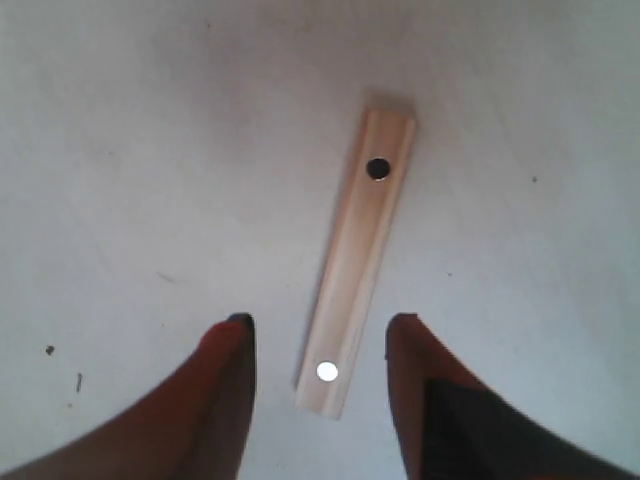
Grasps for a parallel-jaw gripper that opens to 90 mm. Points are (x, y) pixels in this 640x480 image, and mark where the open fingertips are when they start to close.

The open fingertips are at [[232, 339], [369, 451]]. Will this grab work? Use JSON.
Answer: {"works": false, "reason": "slips"}

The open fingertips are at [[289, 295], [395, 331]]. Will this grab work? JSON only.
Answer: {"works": true}

